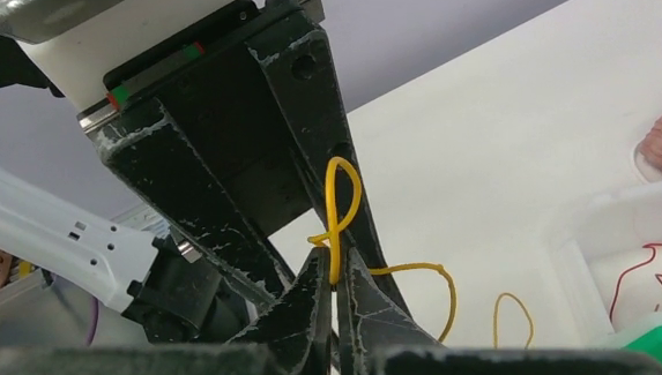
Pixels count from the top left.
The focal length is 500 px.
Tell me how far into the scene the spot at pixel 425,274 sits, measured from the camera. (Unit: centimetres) ~51.4 centimetres
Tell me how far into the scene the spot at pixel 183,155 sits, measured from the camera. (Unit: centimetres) ~14.0 centimetres
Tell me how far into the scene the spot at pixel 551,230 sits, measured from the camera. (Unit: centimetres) ~49.5 centimetres
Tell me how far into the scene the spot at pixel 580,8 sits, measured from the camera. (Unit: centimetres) ~71.2 centimetres
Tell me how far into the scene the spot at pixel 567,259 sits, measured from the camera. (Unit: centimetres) ~42.7 centimetres
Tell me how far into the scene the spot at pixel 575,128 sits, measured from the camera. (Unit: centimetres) ~57.0 centimetres
